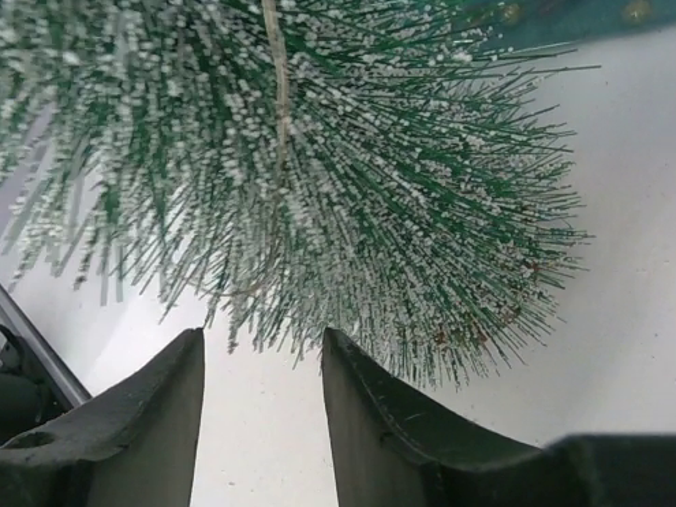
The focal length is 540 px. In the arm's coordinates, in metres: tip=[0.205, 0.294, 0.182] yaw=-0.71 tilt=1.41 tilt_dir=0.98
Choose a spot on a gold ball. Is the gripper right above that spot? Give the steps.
Gold ball: at (637, 12)
Spot straight below the gripper: (466, 435)
Gap right in the picture: about 0.129 m
Gap up in the picture: about 0.192 m
Picture right, in the arm's axes = (cos(yaw), sin(yaw)) = (cos(-0.71), sin(-0.71)) = (0.758, -0.652)
Picture up, in the arm's axes = (-sin(yaw), cos(yaw)) = (0.652, 0.758)
Move = gap right * picture right + gap up * picture up = 0.129 * (0.758, -0.652) + 0.192 * (0.652, 0.758) = (0.223, 0.061) m
Target = tip + move = (0.205, 0.294) + (0.223, 0.061) = (0.428, 0.355) m
Length of the move = sqrt(0.223^2 + 0.061^2) = 0.231 m
Lined up (within 0.02 m)? 0.231 >= 0.02, so no
